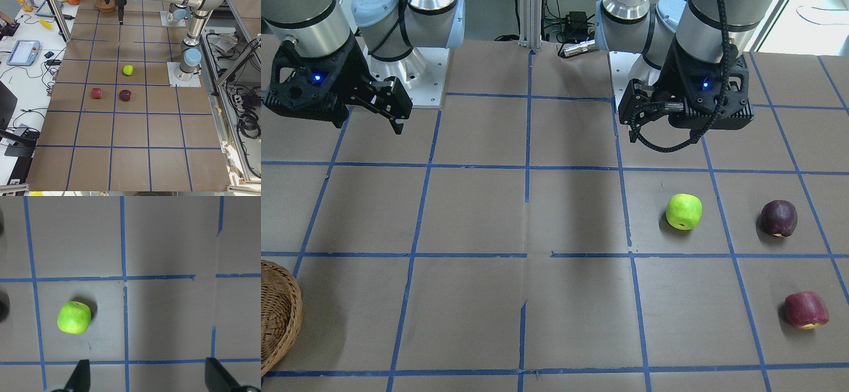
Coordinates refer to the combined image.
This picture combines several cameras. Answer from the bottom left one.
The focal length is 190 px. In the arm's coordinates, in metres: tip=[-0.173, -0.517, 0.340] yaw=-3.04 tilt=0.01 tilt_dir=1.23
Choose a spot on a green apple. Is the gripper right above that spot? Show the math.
Green apple: pixel (74, 317)
Going straight down, the gripper lands at: (138, 299)
Error right in the picture ≈ -0.151 m
Error up in the picture ≈ -0.029 m
Picture right, in the arm's axes = (cos(yaw), sin(yaw)) = (cos(-3.04), sin(-3.04)) = (-0.995, -0.101)
Picture up, in the arm's axes = (-sin(yaw), cos(yaw)) = (0.101, -0.995)
Move = error right × picture right + error up × picture up = -0.151 × (-0.995, -0.101) + (-0.029) × (0.101, -0.995) = (0.147, 0.044) m
Target = tip + move = (-0.173, -0.517) + (0.147, 0.044) = (-0.026, -0.473) m
Length of the move = √(0.147² + 0.044²) = 0.153 m
Lined up (within 0.02 m)? 0.153 ≥ 0.02, so no
